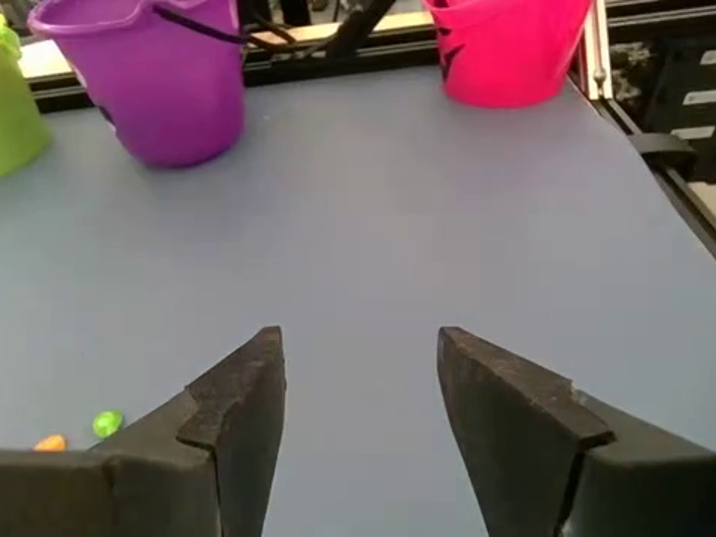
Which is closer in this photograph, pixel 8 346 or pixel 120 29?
pixel 8 346

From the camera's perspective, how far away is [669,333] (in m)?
0.259

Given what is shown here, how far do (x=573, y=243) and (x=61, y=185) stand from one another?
1.373 ft

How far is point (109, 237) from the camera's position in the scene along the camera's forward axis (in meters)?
0.354

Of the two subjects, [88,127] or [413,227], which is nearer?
[413,227]

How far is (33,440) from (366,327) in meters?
0.186

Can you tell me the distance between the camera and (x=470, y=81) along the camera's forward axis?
436 mm

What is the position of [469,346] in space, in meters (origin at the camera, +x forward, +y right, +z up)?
(0.094, 0.021, -0.015)

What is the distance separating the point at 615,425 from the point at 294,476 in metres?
0.178

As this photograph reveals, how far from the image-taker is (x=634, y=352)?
25.2cm

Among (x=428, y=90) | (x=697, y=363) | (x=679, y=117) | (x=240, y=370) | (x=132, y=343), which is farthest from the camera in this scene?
(x=679, y=117)

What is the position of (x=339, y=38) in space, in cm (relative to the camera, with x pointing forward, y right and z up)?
(51.3, -2.1, 24.4)

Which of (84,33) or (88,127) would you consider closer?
(84,33)

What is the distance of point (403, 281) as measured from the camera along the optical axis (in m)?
0.299

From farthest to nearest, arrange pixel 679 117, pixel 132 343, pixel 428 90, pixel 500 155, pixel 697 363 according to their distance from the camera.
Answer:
pixel 679 117 → pixel 428 90 → pixel 500 155 → pixel 132 343 → pixel 697 363

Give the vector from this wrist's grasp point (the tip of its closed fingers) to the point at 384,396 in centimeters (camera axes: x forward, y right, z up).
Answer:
(13.3, 1.2, -4.4)

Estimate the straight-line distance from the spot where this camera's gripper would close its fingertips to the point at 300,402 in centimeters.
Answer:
14.4

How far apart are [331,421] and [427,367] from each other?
2.23 inches

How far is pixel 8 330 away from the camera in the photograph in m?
0.292

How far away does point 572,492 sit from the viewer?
0.061 meters

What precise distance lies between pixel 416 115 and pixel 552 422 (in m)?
0.415

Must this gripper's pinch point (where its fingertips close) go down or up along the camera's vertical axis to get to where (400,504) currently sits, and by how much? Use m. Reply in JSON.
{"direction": "down", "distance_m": 0.080}

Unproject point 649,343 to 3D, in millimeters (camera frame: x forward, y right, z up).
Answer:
(256, 146, -38)

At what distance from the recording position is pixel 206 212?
1.206 ft

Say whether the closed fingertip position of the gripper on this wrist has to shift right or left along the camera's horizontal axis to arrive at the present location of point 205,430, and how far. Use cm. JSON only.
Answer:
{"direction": "left", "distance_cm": 2.1}

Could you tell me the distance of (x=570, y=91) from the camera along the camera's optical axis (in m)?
0.452

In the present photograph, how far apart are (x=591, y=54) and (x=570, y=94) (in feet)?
0.123
